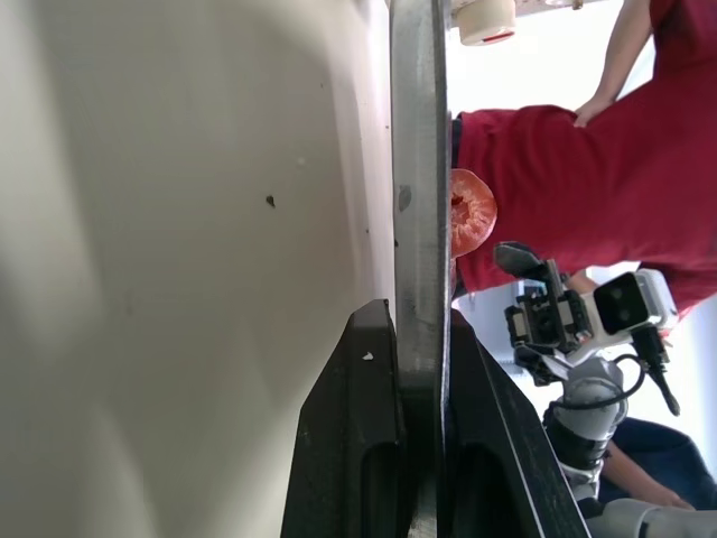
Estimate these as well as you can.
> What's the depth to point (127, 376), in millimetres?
Roughly 77 millimetres.
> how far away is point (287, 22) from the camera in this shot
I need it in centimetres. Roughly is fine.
Roughly 16 centimetres.
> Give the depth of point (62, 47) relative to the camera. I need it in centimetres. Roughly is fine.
Roughly 7 centimetres.
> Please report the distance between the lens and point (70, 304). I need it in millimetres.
Roughly 66 millimetres.
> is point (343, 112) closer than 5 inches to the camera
No.
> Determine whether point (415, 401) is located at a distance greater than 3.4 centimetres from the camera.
Yes.
